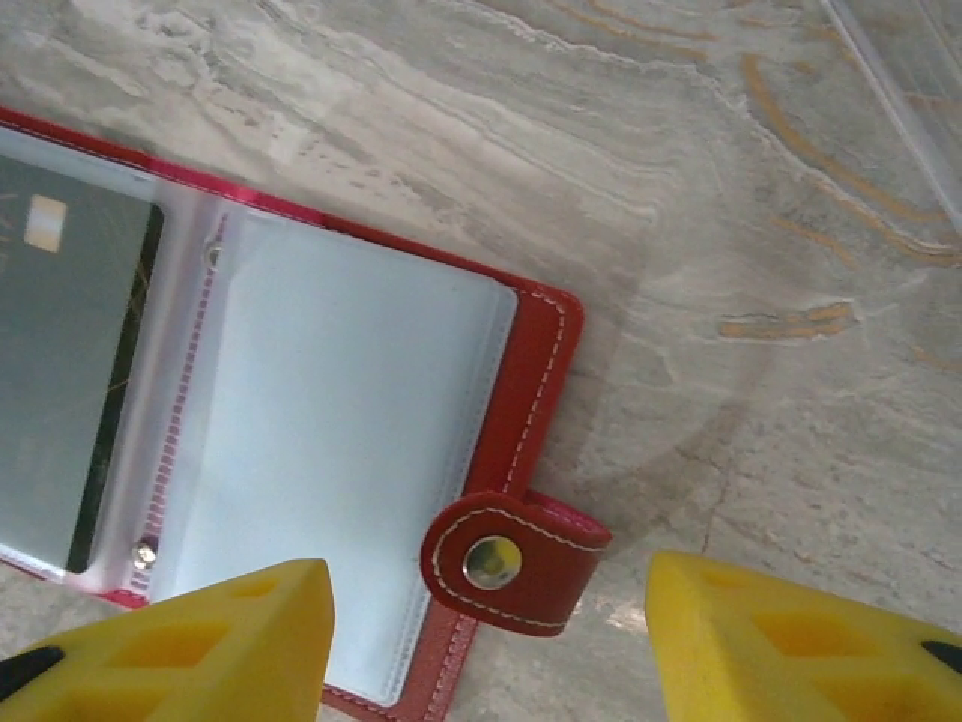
Carrying the dark VIP card seen at column 78, row 241 to the marble seen at column 693, row 164 means a horizontal move to the right in the frame.
Compared with the wallet seen at column 256, row 379, the jaws are further to the right in the image.
Since the red card holder seen at column 508, row 555 won't move, the wallet seen at column 256, row 379 must go to the right in the image to meet it.
